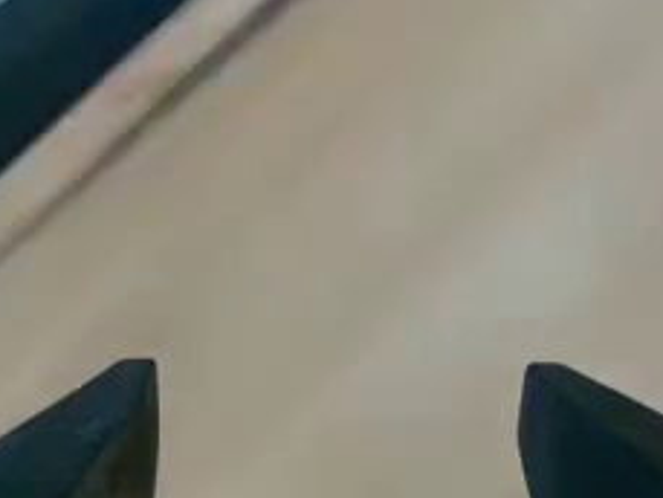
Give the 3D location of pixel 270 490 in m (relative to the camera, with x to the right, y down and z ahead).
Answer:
(-0.016, 0.062, 0.239)

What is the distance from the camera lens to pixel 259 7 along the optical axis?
0.856 ft

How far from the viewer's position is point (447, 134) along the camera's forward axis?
26.2cm

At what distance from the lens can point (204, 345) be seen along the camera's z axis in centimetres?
24.1

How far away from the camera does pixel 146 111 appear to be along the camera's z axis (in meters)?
0.25

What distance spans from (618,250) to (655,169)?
0.03 m

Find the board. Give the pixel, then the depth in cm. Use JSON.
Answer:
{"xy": [586, 152], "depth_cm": 26.9}

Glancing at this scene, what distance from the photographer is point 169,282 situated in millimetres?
241

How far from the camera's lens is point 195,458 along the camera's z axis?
0.24 m

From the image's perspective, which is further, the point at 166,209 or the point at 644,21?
the point at 644,21

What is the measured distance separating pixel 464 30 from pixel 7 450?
0.709ft

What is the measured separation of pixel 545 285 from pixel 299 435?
79 mm

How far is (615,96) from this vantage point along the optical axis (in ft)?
0.90

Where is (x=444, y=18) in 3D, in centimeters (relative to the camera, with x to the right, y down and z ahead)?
(3.1, -6.5, 26.7)

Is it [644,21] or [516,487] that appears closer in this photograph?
[516,487]

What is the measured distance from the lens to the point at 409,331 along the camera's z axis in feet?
0.83

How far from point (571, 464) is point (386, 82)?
179 millimetres
